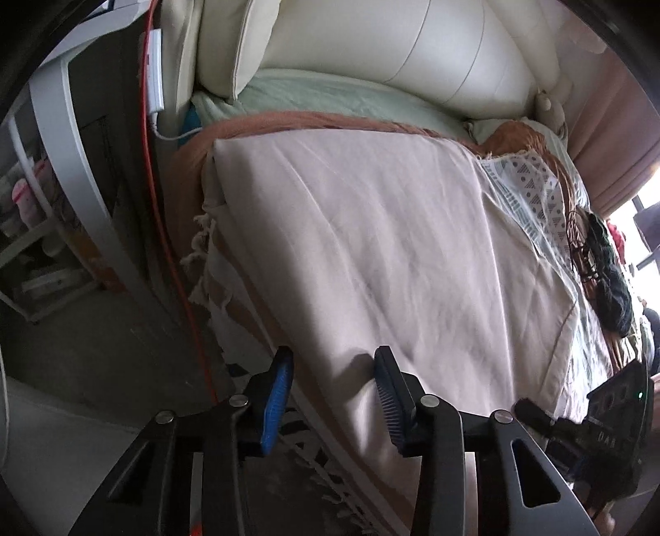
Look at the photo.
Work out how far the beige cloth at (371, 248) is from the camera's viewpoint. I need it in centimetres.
13.4 cm.
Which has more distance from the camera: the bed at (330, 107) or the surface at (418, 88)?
The surface at (418, 88).
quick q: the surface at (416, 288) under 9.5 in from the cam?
Yes.
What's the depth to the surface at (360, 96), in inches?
13.2 in.
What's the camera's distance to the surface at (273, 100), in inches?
9.6 in.
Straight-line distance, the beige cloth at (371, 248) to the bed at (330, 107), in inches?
10.6 in.
